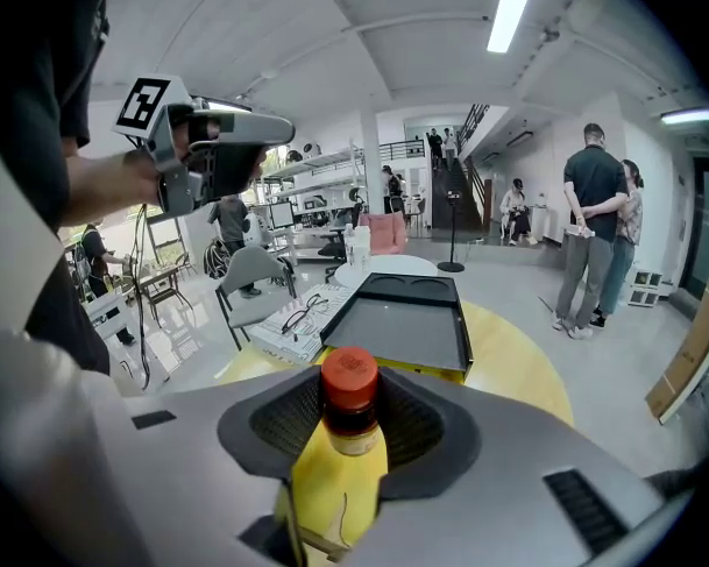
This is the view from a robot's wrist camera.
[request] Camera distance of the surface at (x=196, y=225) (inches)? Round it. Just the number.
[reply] 166
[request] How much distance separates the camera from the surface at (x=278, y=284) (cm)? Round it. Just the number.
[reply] 271
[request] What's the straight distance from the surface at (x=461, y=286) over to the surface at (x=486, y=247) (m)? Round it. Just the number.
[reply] 1.23
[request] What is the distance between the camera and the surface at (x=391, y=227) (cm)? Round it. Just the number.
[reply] 248
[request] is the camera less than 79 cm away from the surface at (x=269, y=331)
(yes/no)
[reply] Yes
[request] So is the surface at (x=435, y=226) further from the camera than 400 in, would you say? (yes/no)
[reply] No
